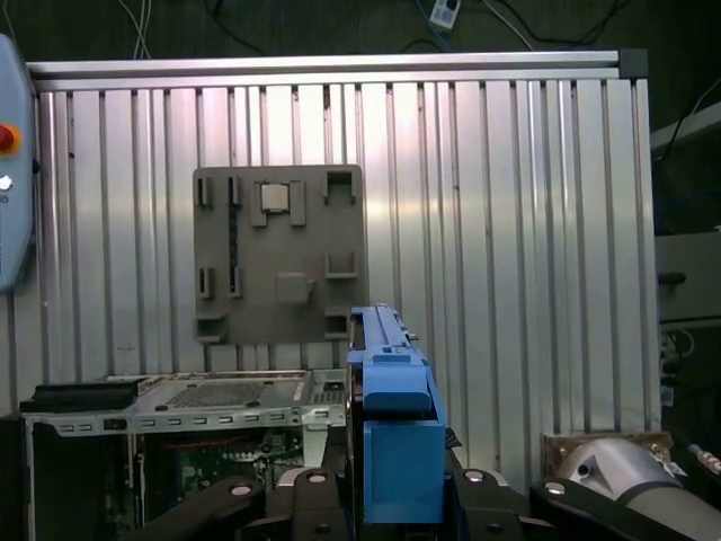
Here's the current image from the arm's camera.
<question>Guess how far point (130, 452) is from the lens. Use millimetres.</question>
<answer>521 millimetres.</answer>
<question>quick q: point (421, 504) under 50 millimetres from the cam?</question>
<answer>No.</answer>
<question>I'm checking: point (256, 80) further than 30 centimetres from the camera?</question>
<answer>Yes.</answer>
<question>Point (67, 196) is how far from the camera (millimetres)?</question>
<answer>550 millimetres.</answer>
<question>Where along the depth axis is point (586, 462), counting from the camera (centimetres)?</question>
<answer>53.4 centimetres.</answer>
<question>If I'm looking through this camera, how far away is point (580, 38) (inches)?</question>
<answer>56.4 inches.</answer>
